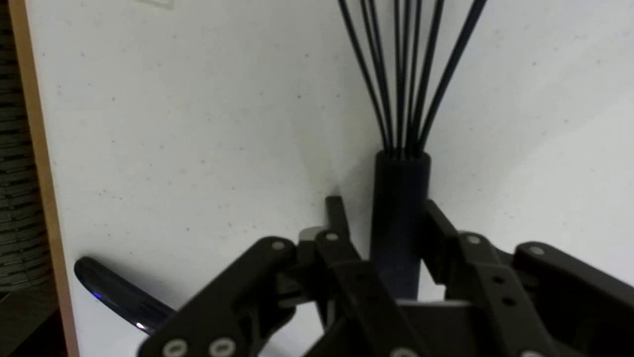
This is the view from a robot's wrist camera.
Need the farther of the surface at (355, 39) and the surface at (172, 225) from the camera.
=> the surface at (172, 225)
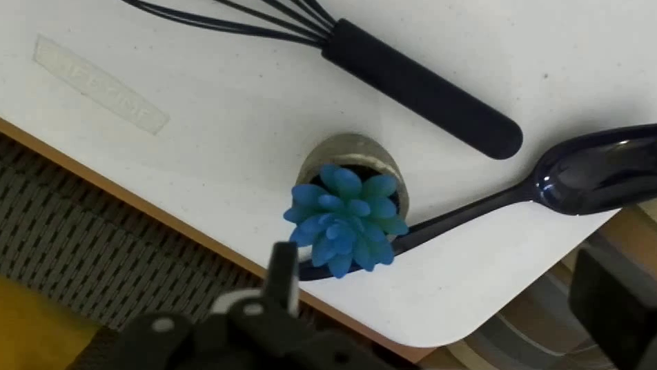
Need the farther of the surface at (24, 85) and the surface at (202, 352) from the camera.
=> the surface at (24, 85)
